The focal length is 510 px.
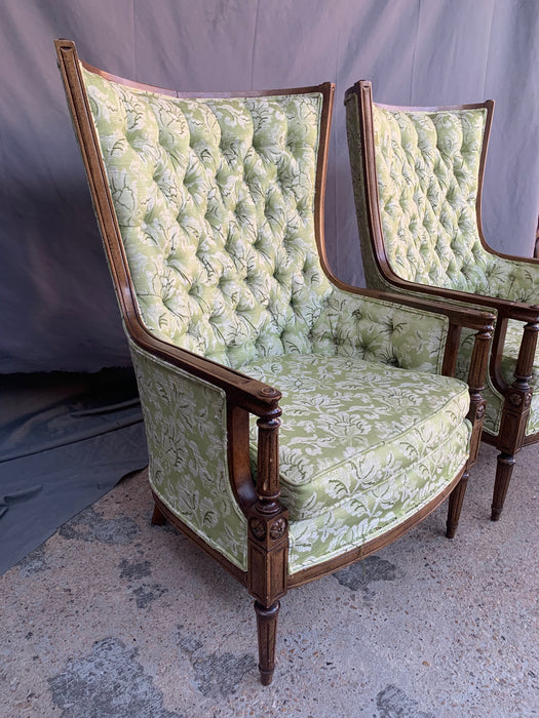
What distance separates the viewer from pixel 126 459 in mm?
1825

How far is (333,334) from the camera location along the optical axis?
1604 millimetres

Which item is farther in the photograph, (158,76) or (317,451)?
(158,76)

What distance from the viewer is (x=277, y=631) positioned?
3.95 ft

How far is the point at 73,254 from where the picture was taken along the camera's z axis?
78.2 inches

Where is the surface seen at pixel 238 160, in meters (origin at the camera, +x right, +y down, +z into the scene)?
(-0.09, -0.56, 1.45)

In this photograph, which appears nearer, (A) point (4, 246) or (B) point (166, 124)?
(B) point (166, 124)

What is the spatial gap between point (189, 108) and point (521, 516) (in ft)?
5.01

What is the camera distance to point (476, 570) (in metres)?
1.37

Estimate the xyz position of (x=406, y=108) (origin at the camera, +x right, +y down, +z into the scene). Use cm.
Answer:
(49, -91, 186)

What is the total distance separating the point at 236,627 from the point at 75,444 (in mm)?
970

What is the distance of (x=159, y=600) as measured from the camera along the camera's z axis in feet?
4.18

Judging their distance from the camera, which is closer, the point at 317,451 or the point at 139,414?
the point at 317,451

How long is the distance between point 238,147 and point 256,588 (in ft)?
3.71

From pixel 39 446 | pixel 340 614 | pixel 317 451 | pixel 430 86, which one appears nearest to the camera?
pixel 317 451

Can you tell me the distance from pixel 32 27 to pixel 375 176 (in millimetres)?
1216

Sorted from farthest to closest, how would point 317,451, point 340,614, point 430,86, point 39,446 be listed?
point 430,86 > point 39,446 > point 340,614 > point 317,451

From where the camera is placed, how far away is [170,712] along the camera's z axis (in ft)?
3.31

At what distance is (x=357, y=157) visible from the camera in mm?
1682

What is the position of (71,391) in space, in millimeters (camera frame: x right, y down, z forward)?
(-819, 134, 2125)

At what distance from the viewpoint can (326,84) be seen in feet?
5.00

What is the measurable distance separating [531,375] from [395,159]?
0.86 m

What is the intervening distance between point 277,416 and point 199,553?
0.75 metres
